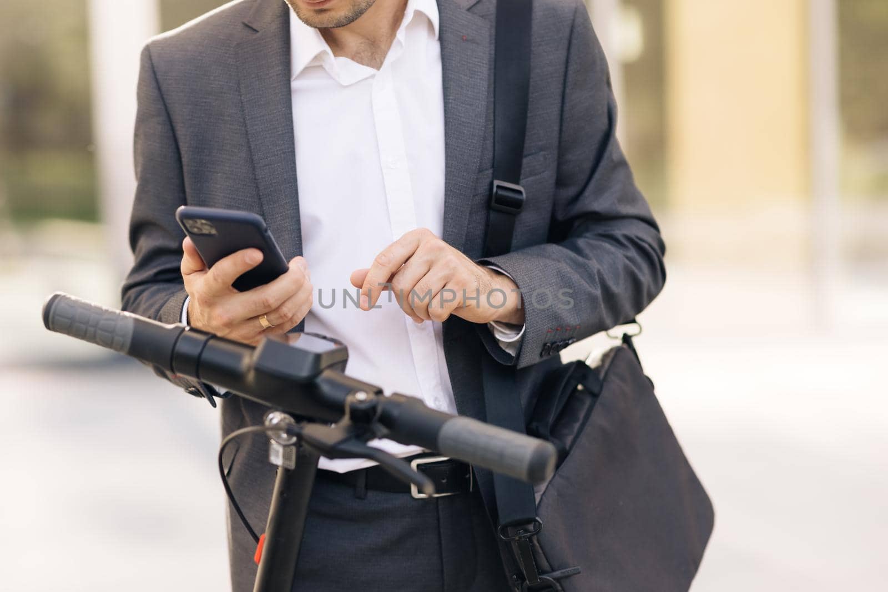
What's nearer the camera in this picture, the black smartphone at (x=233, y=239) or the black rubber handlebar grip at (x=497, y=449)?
black rubber handlebar grip
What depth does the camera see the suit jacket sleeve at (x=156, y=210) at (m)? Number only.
1.79
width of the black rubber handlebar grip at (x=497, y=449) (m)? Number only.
0.04
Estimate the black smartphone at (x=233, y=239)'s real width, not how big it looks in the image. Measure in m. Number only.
0.07
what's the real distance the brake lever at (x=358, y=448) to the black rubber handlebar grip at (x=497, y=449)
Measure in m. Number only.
0.13
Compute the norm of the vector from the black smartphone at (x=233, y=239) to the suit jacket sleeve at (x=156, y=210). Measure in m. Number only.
0.45
